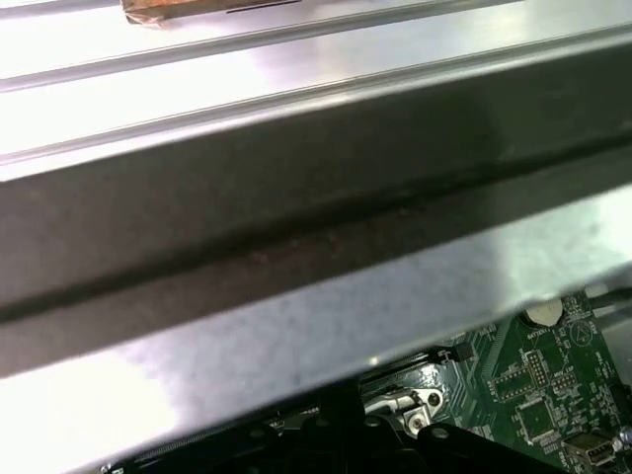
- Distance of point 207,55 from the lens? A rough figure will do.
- 21 cm
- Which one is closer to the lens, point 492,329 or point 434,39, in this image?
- Point 492,329
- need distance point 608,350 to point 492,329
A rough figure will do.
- 6 cm
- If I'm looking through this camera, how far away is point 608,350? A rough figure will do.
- 19 cm
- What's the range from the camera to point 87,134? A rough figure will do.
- 19 cm
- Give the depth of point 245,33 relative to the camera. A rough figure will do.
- 22 cm
